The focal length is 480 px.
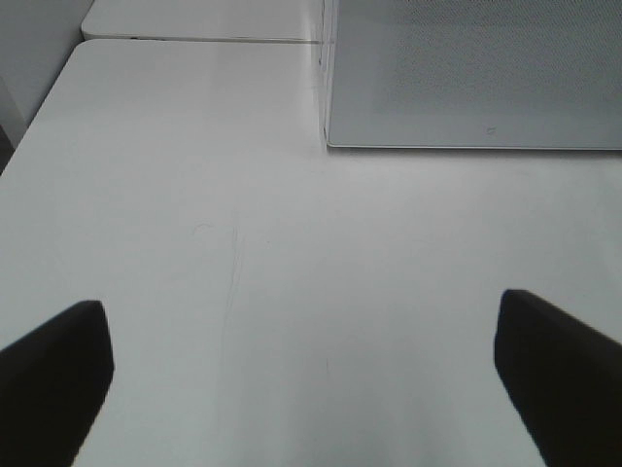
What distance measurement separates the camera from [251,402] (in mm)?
353

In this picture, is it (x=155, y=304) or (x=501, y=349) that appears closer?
(x=501, y=349)

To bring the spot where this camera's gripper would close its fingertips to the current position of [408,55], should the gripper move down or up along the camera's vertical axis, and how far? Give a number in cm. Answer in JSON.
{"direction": "up", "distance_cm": 17.5}

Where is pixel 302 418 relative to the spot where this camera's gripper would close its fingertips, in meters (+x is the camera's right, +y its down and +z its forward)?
(-0.005, 0.117, 0.226)

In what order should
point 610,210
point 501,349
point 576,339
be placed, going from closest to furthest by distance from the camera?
point 576,339, point 501,349, point 610,210

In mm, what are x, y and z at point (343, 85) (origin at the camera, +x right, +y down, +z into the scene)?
(33, -123, 465)

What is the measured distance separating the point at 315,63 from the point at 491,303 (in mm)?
401

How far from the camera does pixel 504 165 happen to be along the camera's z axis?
1.724 feet

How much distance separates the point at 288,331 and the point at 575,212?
1.022 ft

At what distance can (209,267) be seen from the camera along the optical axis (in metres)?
0.433

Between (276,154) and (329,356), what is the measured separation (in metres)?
0.243

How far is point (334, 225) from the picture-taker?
1.538 ft

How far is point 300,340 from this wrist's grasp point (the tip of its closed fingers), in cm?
27.6

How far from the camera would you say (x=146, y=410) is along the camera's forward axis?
1.143ft

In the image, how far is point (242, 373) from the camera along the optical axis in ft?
1.207

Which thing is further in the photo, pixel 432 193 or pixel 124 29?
pixel 124 29

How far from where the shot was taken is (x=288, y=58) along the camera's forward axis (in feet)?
2.182

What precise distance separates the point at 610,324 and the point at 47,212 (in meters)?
0.517

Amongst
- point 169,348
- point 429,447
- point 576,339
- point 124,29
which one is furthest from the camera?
point 124,29

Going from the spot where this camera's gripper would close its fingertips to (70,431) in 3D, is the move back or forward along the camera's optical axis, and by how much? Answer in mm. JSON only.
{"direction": "back", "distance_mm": 19}

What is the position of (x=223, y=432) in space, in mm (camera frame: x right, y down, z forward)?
(-60, 154, 339)

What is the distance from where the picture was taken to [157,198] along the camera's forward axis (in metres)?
0.486

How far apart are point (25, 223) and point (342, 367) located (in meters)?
0.328

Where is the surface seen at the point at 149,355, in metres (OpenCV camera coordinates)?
(-0.125, 0.112, 0.376)

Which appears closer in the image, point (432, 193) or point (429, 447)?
point (429, 447)

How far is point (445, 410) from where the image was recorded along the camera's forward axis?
35.4cm

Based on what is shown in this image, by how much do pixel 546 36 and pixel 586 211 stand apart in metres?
0.177
